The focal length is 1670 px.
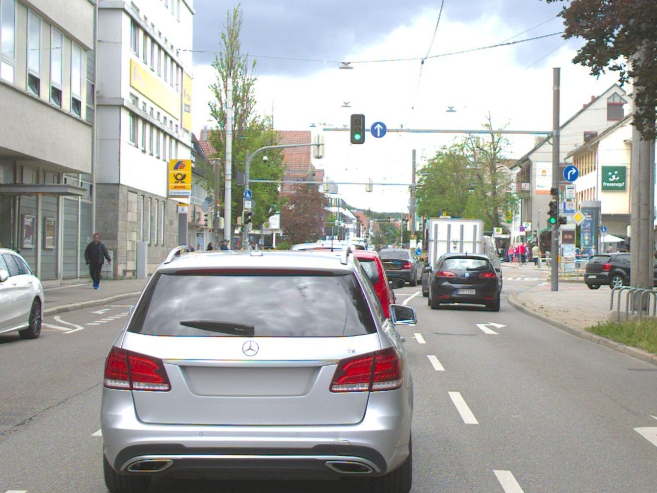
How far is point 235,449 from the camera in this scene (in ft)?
29.1

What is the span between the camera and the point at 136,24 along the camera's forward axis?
61.7 metres

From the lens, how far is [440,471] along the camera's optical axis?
450 inches

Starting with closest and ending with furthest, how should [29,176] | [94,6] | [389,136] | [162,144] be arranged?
[29,176], [94,6], [389,136], [162,144]

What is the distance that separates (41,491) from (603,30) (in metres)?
18.8

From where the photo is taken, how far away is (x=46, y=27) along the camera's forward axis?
45578 mm

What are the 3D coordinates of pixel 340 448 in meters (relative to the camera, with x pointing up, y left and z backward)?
(-1.06, -0.06, -8.87)

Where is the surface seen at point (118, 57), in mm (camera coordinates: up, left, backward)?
(6873, 7740, -61699)

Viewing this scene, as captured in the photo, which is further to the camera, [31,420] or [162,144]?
[162,144]

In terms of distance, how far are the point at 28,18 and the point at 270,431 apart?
36234 millimetres

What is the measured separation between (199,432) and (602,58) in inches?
843

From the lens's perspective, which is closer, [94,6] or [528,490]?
[528,490]

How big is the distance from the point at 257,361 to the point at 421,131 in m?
49.8

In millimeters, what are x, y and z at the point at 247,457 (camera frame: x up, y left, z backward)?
(-1104, 428, -8833)

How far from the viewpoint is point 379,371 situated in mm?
9033

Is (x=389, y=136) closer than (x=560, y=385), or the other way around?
(x=560, y=385)

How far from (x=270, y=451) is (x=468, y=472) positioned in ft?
9.07

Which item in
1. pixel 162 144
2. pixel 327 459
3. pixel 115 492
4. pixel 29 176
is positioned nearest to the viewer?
pixel 327 459

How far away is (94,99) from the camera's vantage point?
54.5 m

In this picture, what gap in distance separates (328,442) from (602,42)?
69.1 ft

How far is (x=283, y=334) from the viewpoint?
894 centimetres

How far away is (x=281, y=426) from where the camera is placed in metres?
8.92

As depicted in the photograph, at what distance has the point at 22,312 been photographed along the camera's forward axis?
998 inches
